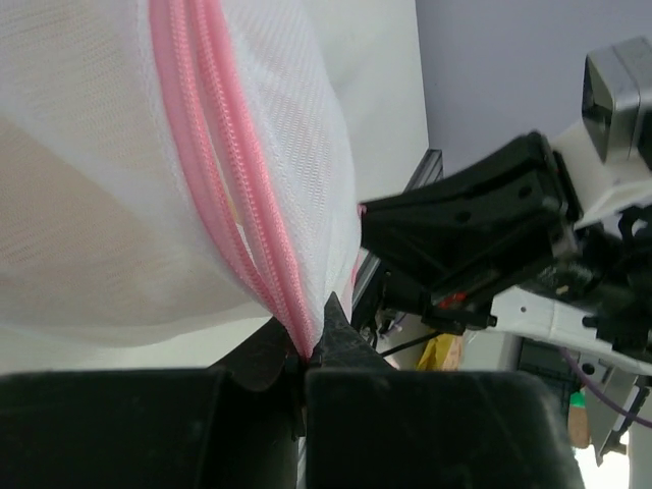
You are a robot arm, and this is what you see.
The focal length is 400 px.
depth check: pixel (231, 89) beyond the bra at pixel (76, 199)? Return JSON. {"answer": false}
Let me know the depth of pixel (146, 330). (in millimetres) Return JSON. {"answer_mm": 243}
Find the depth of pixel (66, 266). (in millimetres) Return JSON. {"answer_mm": 195}
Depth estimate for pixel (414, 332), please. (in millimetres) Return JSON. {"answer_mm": 727}
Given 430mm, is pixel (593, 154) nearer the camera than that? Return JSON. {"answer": true}
